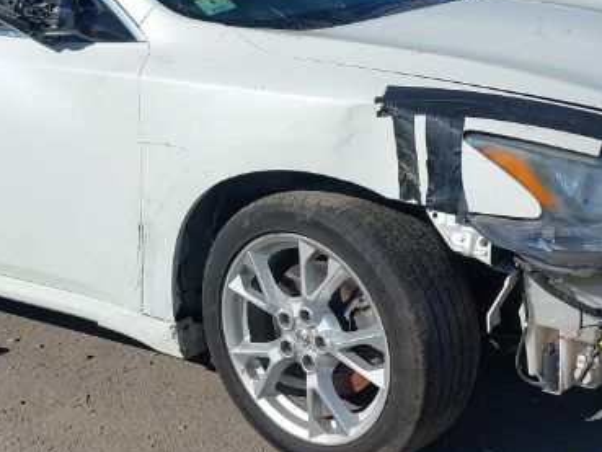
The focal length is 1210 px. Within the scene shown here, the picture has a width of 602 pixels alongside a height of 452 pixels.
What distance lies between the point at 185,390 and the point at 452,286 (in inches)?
47.4

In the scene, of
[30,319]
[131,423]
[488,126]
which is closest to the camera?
[488,126]

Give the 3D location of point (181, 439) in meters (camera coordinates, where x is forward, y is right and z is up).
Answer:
(3.68, -0.36, -0.65)

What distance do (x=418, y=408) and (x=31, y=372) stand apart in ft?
5.09

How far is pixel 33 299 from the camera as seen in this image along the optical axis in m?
3.97

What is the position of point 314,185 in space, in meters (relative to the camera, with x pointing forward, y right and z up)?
(3.38, 0.04, 0.11)

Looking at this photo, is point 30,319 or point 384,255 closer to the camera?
point 384,255

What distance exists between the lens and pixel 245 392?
3540 millimetres

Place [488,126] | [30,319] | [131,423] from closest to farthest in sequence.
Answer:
1. [488,126]
2. [131,423]
3. [30,319]

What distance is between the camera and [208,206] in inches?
139

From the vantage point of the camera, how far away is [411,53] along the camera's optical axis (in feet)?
11.1

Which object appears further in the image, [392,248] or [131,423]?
[131,423]

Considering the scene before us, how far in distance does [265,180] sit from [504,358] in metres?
1.18

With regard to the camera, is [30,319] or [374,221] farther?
[30,319]

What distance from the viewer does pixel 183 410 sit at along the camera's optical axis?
12.7 ft

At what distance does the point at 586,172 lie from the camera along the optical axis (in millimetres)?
2995

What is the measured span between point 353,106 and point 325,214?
0.96 ft

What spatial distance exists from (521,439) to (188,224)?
3.85ft

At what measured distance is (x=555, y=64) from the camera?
340cm

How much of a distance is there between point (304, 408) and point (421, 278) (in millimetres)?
617

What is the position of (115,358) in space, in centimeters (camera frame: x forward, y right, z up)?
(425, -65, -46)

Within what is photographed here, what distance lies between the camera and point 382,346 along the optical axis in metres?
3.24

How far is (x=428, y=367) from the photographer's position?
123 inches
